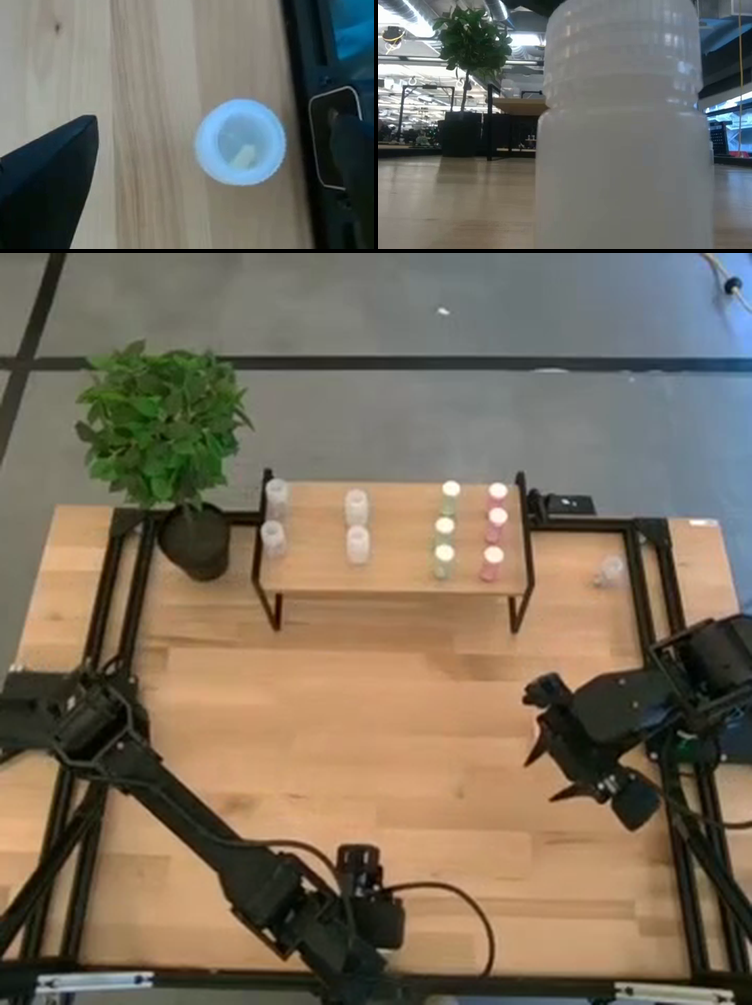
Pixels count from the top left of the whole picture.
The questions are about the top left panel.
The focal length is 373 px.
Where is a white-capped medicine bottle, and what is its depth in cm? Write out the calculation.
Position in the image: (240, 142)
Endpoints: (195, 142), (286, 142)
Apparent size = 286 - 195 = 91 px
Physical size ≈ 3.4 cm
Depth = focal length × physical size / apparent size = 373 × 3.4 / 91 = 13.9 cm
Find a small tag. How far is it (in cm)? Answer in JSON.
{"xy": [322, 132], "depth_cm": 17.4}
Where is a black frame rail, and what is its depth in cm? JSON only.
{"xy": [297, 36], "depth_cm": 21.2}
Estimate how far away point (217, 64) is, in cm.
21.0
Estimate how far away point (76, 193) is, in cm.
9.1
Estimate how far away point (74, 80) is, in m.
0.20
